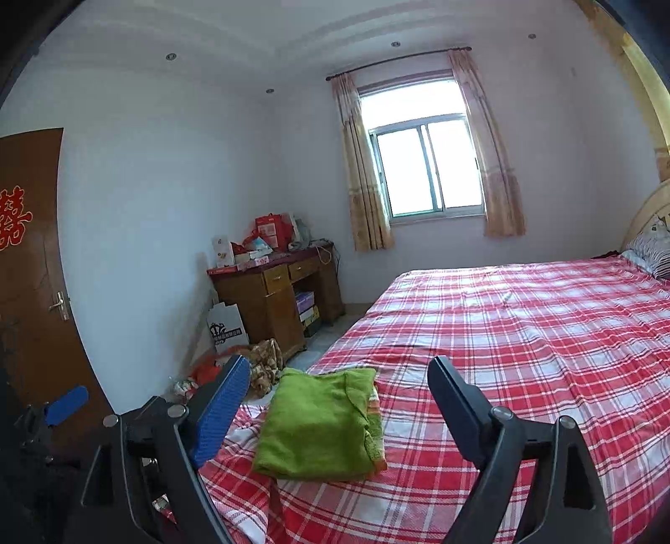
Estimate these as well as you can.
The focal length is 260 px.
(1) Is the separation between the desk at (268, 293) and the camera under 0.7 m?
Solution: No
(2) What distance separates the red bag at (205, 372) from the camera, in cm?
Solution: 157.5 cm from the camera.
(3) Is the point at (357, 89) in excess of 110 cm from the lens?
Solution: Yes
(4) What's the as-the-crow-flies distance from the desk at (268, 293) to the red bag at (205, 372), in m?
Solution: Looks like 0.733 m.
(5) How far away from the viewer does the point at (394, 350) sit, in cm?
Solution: 66.2 cm, roughly.
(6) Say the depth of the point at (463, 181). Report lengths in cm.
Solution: Somewhere near 203.7 cm.
